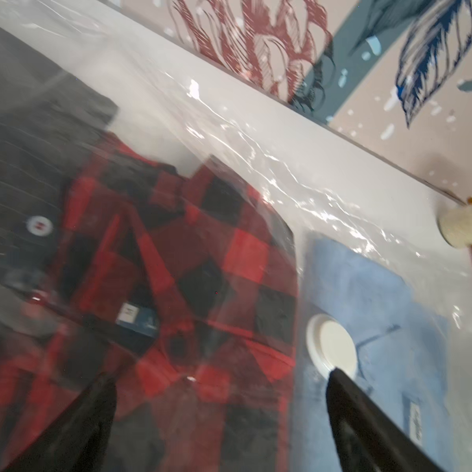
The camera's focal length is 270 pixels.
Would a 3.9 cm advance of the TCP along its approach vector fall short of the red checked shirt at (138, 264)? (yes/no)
yes
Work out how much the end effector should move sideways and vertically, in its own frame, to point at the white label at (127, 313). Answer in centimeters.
6.0 to the left; 3.6 down
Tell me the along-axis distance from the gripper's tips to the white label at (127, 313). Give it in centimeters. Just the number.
7.0
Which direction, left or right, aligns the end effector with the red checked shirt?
left
